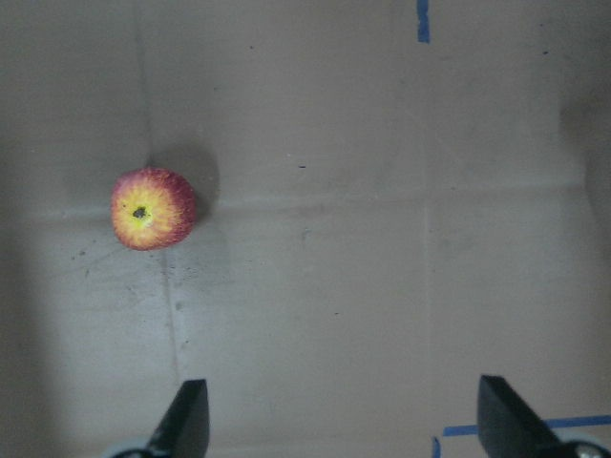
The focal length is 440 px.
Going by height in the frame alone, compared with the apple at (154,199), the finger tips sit lower.
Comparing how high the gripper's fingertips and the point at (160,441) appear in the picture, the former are higher.
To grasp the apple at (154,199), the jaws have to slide left.
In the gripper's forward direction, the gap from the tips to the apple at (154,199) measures 193 millimetres.
